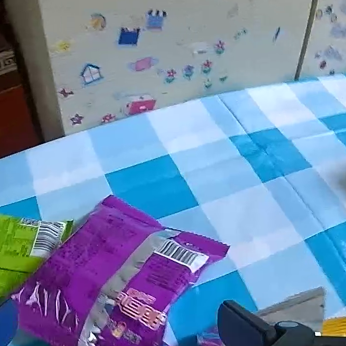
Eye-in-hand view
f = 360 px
Prompt: What's the distance from my viewpoint to the point at (105, 106)?
A) 5.8 inches B) 11.7 inches
Response: B)

Prompt: Is the purple snack packet at (119, 274) at a shallower depth than the stickered cabinet at (177, 23)?
A) Yes B) No
Response: A)

Prompt: Can you tell if the point at (338, 110) is more than 31 inches away from the camera?
A) Yes B) No
Response: B)

Prompt: Which is closer to where the photo was taken from, the point at (301, 264) or the point at (57, 321)?
A) the point at (57, 321) B) the point at (301, 264)
Response: A)

Prompt: Work out how far the point at (134, 147) is from the point at (338, 110).
A) 16.7 inches B) 8.7 inches
Response: B)

Prompt: What depth would a depth sensor at the camera report for the point at (104, 105)?
A) 16.6 inches B) 34.1 inches C) 11.6 inches D) 23.8 inches
Response: C)

Prompt: Where along the depth axis is the point at (134, 147), counting from the camera?
A) 4.4 inches B) 2.8 inches C) 7.1 inches D) 11.3 inches
Response: D)

